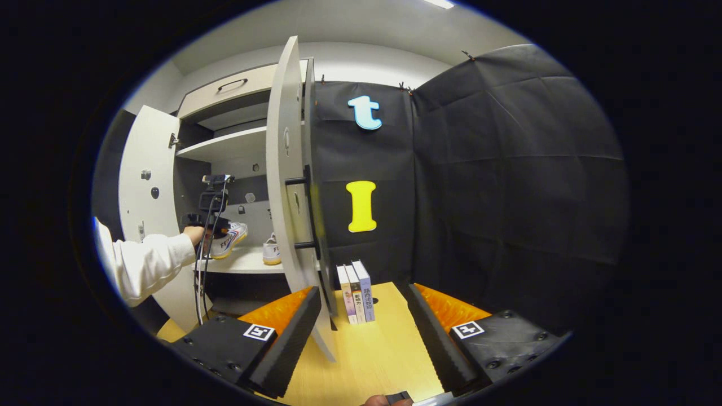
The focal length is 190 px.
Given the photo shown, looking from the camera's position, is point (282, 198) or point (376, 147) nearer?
point (282, 198)

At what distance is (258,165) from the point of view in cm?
67.0

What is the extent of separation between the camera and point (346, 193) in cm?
99.0

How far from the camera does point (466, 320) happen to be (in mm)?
71

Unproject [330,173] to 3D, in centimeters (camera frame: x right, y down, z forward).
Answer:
(-17.2, -21.0, 95.6)

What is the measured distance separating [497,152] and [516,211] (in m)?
0.27

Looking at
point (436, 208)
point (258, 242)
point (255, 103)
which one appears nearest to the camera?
point (255, 103)

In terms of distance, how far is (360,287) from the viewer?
1.837 feet

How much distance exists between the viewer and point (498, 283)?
21.17 inches

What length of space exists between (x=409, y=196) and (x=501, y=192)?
23.49 inches

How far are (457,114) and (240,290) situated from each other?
1.38 metres

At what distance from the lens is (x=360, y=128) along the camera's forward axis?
38.53 inches

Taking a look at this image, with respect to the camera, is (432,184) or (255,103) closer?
(255,103)

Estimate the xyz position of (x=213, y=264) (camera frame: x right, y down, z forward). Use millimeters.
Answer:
(-515, 224, 439)

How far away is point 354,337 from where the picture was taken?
18.94 inches

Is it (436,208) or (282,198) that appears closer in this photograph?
(282,198)

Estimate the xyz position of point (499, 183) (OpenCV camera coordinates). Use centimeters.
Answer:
(54.5, -10.7, 56.0)

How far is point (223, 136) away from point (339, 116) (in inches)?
28.47

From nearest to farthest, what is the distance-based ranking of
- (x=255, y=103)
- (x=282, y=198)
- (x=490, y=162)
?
(x=282, y=198) → (x=255, y=103) → (x=490, y=162)

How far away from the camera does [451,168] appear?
0.81 metres

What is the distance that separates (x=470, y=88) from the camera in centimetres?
56.3

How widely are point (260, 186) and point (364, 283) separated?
604 millimetres

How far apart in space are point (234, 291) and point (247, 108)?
0.83 m
